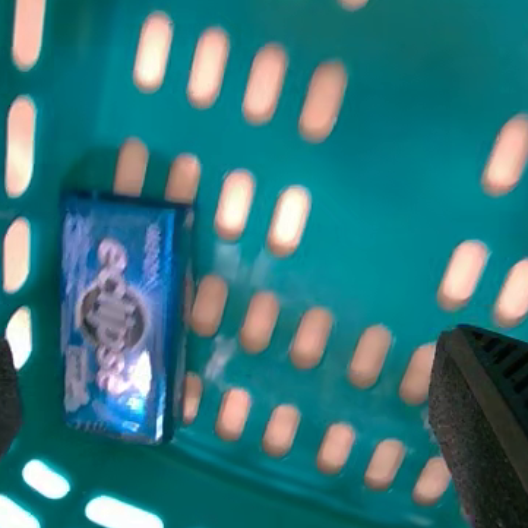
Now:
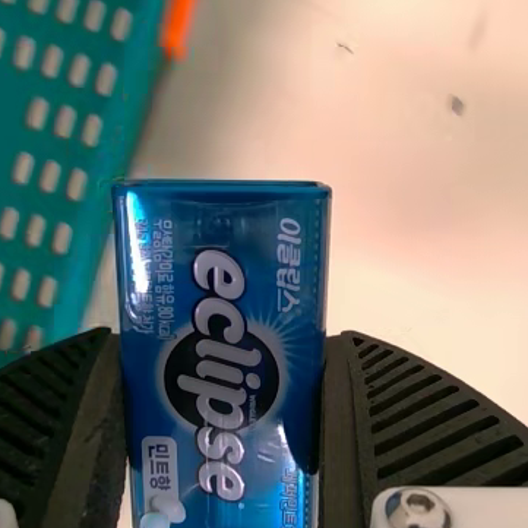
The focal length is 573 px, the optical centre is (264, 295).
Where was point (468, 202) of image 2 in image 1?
out of view
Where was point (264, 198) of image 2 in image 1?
moved
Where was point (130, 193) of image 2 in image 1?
moved
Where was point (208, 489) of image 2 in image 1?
moved
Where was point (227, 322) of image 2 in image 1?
moved
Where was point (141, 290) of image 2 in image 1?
moved
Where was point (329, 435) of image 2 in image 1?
on the gripper
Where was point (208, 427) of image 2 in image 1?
moved
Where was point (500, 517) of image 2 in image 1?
on the gripper
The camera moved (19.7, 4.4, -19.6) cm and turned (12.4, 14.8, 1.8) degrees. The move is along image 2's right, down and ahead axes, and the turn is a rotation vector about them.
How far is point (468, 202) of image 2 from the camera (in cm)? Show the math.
In image 1: out of view, so can't triangulate
Estimated depth ≈ 26.5 cm
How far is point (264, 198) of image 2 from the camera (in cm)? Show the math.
In image 1: it moved, so can't triangulate
Estimated depth ≈ 10.1 cm
